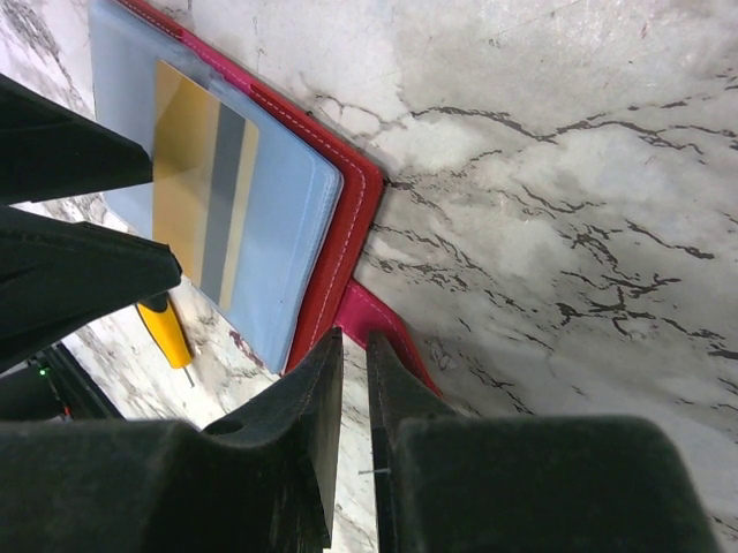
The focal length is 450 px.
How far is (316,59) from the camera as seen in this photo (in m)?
0.130

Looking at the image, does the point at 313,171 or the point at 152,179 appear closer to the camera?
the point at 313,171

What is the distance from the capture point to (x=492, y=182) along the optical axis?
0.109 meters

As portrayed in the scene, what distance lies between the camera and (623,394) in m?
0.107

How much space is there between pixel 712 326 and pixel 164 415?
331mm

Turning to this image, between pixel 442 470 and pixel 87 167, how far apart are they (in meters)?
0.192

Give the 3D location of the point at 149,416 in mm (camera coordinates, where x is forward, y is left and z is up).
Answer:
(349, 174, -106)

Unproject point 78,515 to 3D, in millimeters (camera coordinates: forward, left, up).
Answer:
(29, 19, -15)

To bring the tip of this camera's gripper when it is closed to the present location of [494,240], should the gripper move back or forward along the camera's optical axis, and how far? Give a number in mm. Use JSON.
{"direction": "back", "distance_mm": 35}

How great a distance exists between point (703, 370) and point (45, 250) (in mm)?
160

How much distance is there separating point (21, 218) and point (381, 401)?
0.100 m

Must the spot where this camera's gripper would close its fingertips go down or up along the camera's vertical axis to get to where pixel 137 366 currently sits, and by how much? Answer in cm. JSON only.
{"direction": "down", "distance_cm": 4.3}

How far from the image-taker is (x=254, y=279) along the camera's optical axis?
16.9 cm

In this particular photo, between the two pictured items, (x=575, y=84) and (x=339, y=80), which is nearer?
(x=575, y=84)

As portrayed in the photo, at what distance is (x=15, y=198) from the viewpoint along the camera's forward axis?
6.64 inches

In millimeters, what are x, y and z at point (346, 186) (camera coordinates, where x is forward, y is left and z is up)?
(130, 8, 27)

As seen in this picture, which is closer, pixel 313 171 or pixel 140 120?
pixel 313 171

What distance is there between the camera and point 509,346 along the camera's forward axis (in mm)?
122

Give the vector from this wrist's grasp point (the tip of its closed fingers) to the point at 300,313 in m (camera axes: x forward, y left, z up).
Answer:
(0.012, 0.020, 0.007)

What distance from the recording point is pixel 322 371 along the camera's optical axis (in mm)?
104

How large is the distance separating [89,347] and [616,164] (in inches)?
16.87

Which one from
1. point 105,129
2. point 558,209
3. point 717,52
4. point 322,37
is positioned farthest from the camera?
point 105,129

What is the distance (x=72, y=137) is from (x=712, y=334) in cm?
20.4

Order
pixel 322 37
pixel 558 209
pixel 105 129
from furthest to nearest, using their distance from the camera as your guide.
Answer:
pixel 105 129 > pixel 322 37 > pixel 558 209

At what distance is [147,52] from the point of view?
6.40 inches

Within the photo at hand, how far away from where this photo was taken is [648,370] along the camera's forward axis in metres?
0.101

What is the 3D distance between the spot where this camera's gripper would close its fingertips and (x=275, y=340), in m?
0.040
